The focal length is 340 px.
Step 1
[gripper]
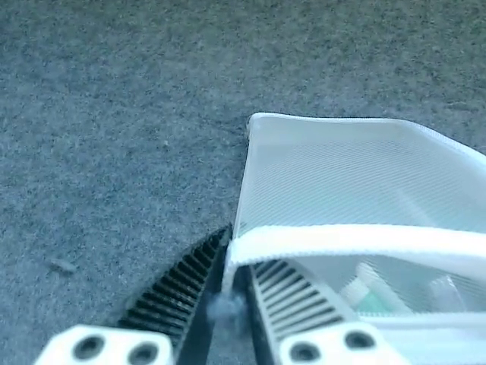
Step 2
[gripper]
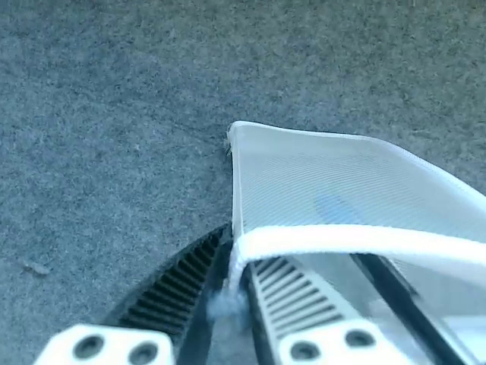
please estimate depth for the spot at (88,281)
~28.5 centimetres

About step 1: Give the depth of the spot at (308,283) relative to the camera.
~9.6 centimetres

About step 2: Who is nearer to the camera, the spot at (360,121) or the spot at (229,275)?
the spot at (229,275)

